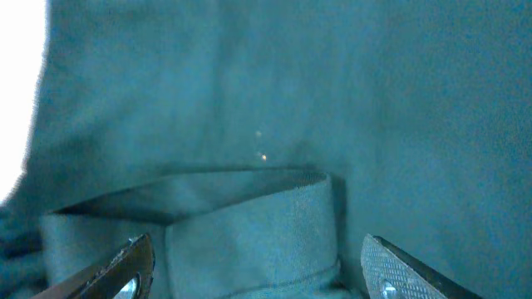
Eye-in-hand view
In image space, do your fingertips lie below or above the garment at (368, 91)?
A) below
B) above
A
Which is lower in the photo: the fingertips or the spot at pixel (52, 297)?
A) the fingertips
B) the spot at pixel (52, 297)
B
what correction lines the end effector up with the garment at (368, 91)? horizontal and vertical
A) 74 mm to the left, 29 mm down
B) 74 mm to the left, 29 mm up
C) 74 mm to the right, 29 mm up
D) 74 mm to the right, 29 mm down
C
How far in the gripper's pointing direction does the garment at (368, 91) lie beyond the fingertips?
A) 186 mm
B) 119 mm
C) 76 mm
B
